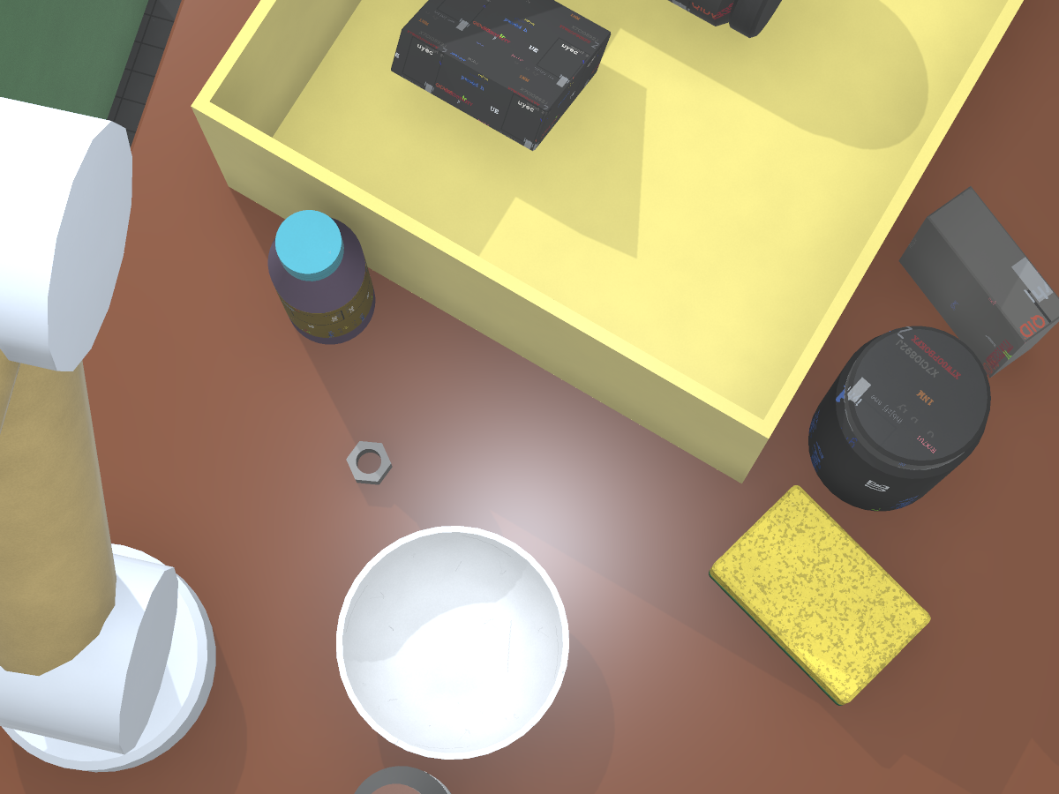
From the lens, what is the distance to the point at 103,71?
2011 millimetres

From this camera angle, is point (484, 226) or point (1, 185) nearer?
point (1, 185)

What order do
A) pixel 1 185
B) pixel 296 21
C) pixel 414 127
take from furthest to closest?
pixel 414 127 > pixel 296 21 > pixel 1 185

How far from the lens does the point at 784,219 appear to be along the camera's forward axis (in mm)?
1059

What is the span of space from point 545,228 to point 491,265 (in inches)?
5.14

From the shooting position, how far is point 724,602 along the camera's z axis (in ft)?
3.354

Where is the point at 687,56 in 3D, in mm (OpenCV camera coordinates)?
(81, -175, 1077)

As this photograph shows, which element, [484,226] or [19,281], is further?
[484,226]

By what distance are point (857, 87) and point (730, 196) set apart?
0.088 m

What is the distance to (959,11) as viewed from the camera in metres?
1.082

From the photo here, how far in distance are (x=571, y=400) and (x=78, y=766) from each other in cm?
29.4

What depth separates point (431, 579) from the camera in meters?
1.018

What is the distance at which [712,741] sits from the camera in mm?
1009

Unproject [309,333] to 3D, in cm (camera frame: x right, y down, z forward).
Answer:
(-10.8, -3.1, 103.2)

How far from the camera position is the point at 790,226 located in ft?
3.472

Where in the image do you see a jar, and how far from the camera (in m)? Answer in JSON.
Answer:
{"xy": [899, 418], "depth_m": 0.917}

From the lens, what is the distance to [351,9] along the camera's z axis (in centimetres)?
107.6

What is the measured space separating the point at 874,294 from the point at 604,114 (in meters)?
0.164

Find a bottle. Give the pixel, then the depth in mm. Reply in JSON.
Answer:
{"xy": [321, 277], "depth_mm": 955}
